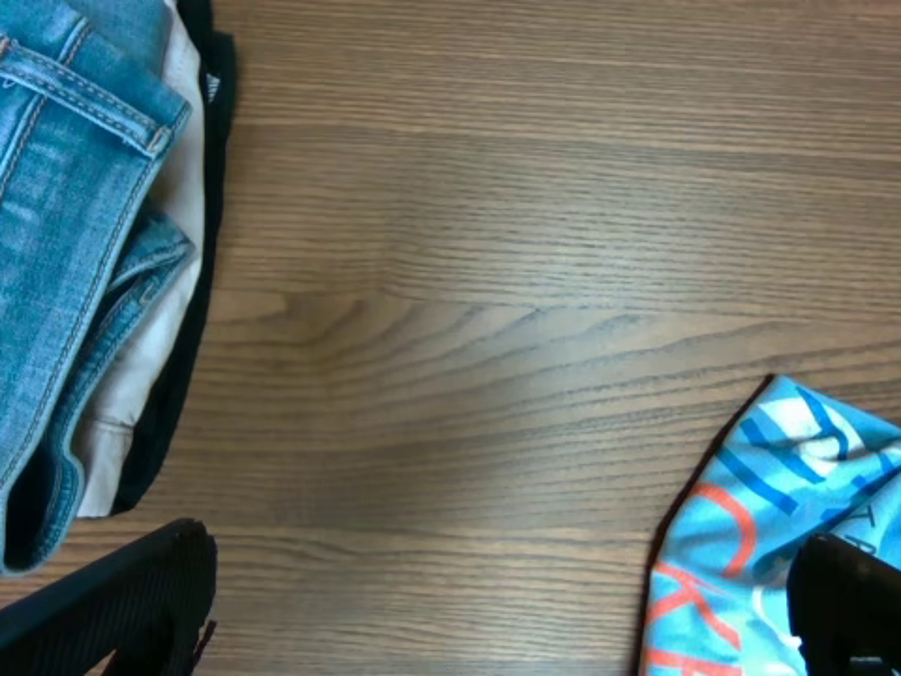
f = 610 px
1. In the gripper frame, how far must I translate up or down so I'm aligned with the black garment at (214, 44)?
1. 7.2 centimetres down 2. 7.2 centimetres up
2. 7.2 centimetres up
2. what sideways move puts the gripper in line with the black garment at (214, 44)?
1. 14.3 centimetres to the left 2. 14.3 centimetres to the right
1. 14.3 centimetres to the left
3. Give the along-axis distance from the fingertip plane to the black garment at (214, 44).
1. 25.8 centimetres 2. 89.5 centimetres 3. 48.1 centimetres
1. 25.8 centimetres
